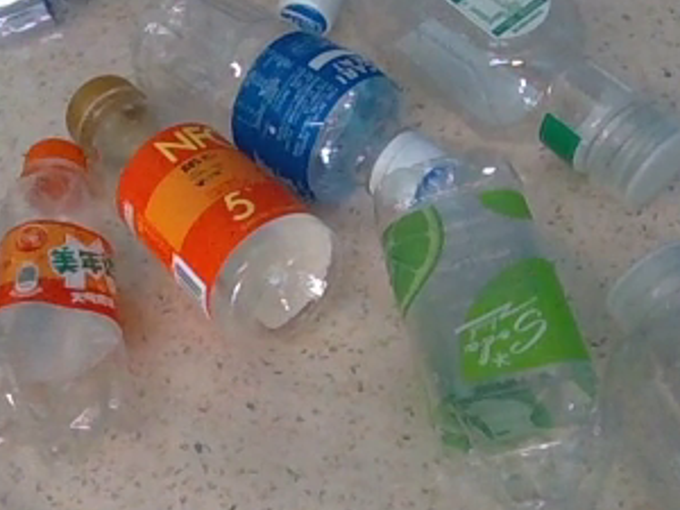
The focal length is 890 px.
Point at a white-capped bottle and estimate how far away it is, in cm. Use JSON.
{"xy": [479, 30], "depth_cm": 36.7}
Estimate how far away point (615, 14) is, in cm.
43.4
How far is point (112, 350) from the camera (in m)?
0.35
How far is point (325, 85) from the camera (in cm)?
36.1
